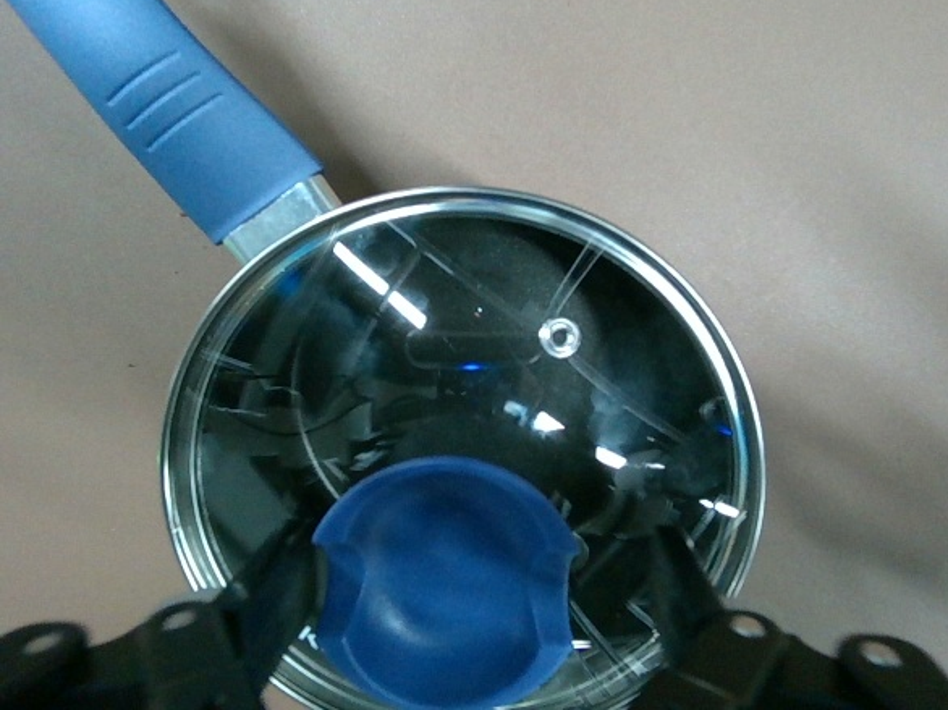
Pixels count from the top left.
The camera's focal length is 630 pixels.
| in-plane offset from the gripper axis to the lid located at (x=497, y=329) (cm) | right by 0.3; up by 6.0 |
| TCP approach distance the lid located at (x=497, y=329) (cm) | 2.7 |
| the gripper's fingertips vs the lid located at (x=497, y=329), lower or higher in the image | lower |
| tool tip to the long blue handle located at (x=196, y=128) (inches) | 5.3 |
